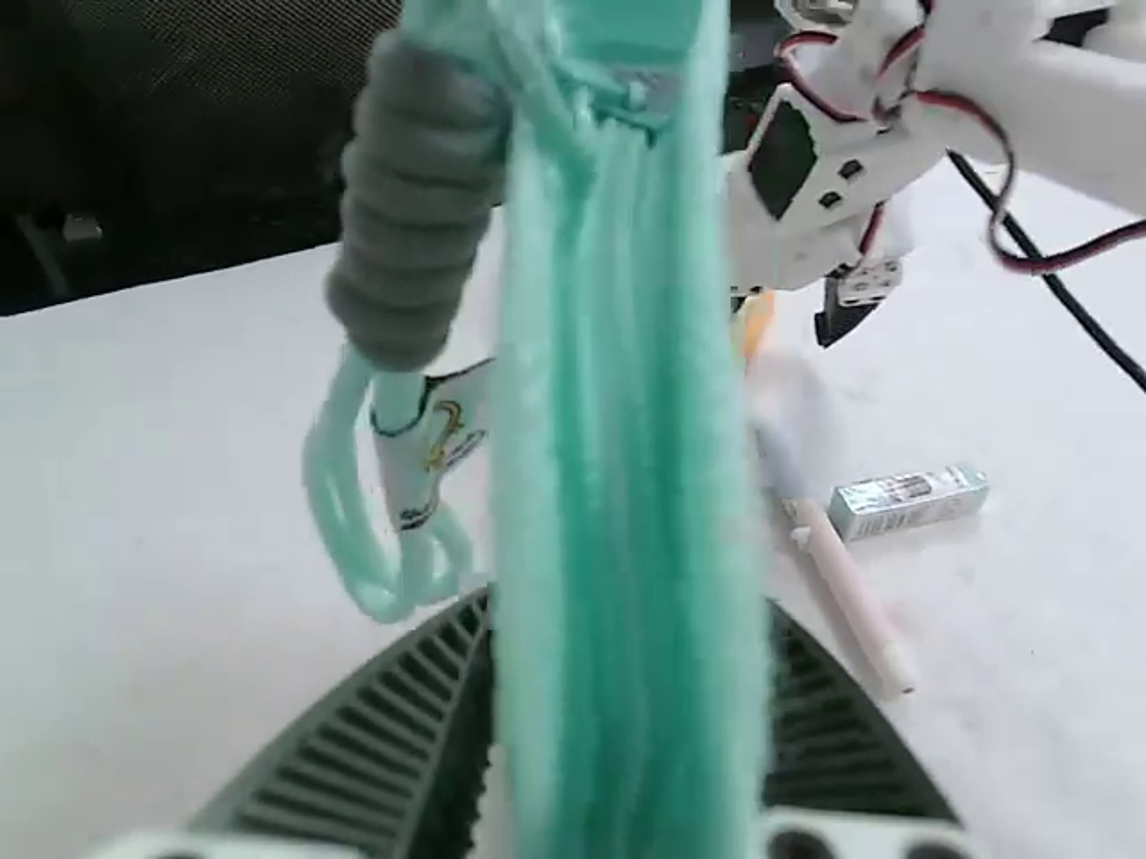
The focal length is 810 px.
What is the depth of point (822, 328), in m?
0.358
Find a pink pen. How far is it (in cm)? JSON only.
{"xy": [842, 598], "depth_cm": 28.6}
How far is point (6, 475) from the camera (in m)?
0.341
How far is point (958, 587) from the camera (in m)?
0.294
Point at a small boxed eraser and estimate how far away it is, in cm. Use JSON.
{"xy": [906, 503], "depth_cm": 30.6}
